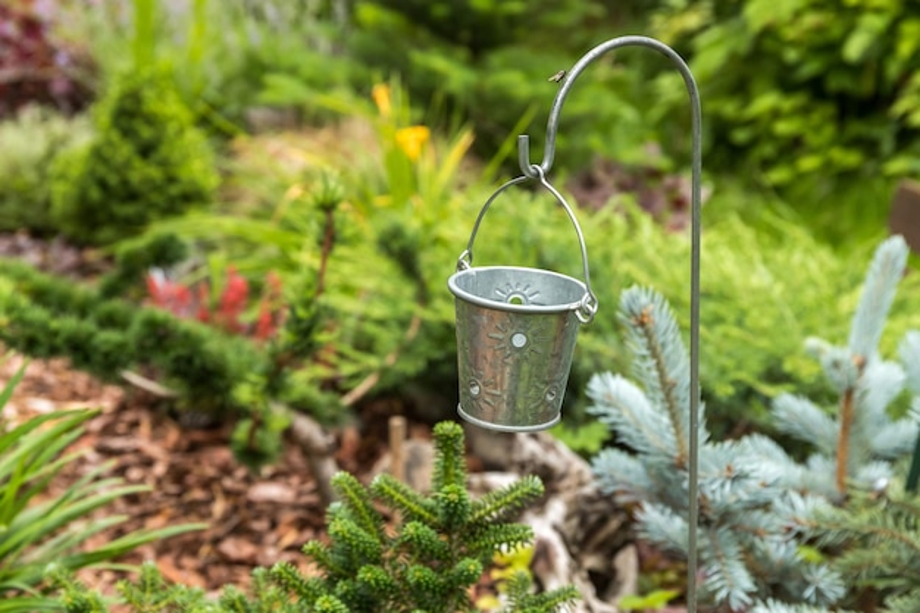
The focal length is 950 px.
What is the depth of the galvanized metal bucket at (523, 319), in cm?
118.1
